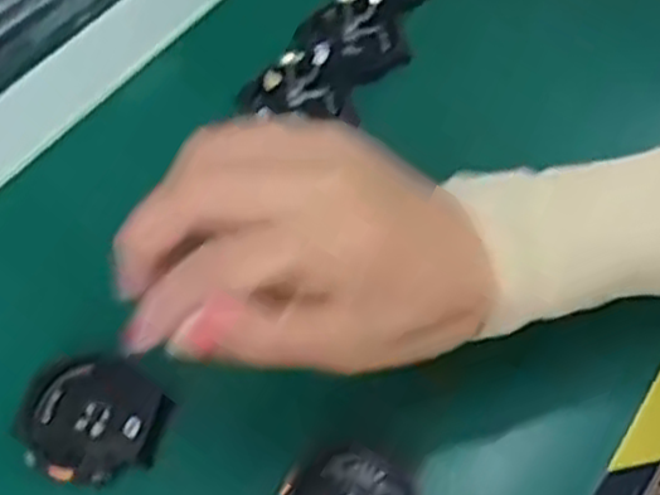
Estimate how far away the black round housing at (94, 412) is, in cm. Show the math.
Endpoints: (15, 418), (169, 417)
Actual span: about 5.8 cm
Apparent span = sqrt((169 - 15)^2 + (418 - 417)^2) = 154 px
Focal length: about 890 px
Depth = focal length * actual span / apparent span = 890 * 5.8 / 154 = 33.5 cm
